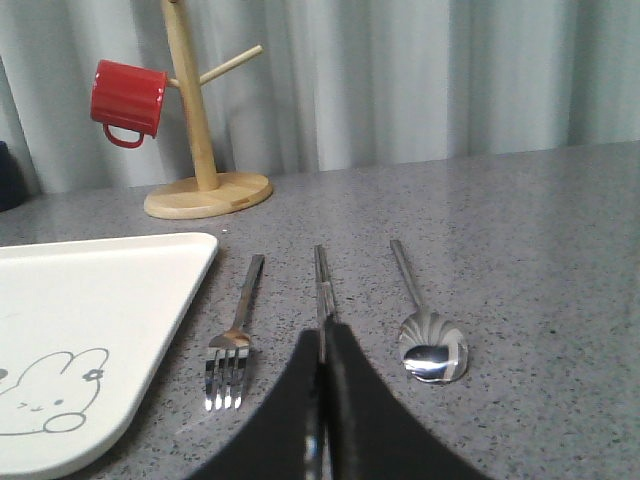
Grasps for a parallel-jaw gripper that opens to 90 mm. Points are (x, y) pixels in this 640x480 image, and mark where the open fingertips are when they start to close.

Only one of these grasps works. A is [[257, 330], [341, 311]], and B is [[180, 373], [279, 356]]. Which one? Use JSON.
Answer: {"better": "B", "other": "misses"}

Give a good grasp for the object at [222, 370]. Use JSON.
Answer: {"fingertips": [[192, 369], [270, 362]]}

